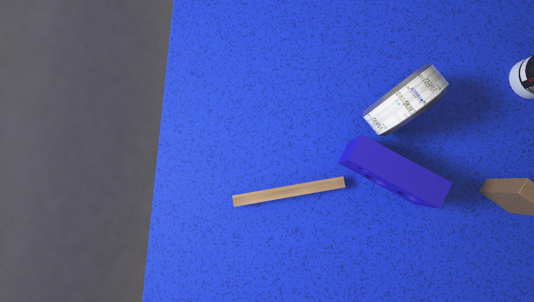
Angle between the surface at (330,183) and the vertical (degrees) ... 90
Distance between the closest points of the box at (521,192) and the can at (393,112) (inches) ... 4.5
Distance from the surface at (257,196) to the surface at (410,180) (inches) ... 6.4
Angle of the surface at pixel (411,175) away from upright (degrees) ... 90
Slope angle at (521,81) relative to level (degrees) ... 89
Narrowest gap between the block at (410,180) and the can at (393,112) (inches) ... 0.5
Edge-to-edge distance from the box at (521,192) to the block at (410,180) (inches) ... 2.4
